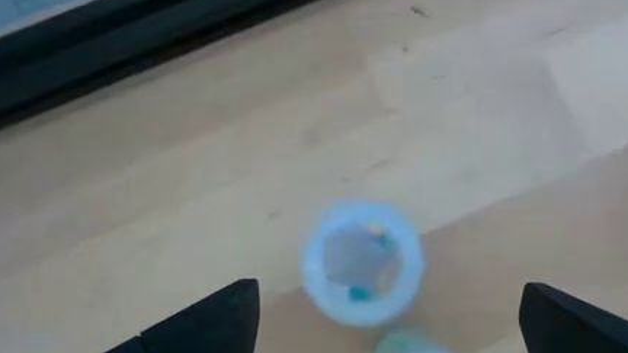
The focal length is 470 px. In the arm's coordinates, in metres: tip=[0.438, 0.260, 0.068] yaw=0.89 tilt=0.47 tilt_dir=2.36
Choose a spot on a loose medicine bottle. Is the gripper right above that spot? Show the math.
Loose medicine bottle: at (362, 259)
Spot straight below the gripper: (388, 305)
Error right in the picture ≈ -0.007 m
Error up in the picture ≈ 0.011 m
Picture right, in the arm's axes = (cos(yaw), sin(yaw)) = (cos(0.89), sin(0.89)) = (0.629, 0.777)
Picture up, in the arm's axes = (-sin(yaw), cos(yaw)) = (-0.777, 0.629)
Move = error right · picture right + error up · picture up = -0.007 · (0.629, 0.777) + 0.011 · (-0.777, 0.629) = (-0.013, 0.001) m
Goal = tip + move = (0.438, 0.260) + (-0.013, 0.001) = (0.425, 0.261) m
Length of the move = √((-0.013)² + 0.001²) = 0.013 m
Lined up (within 0.02 m)? 0.013 < 0.02, so yes
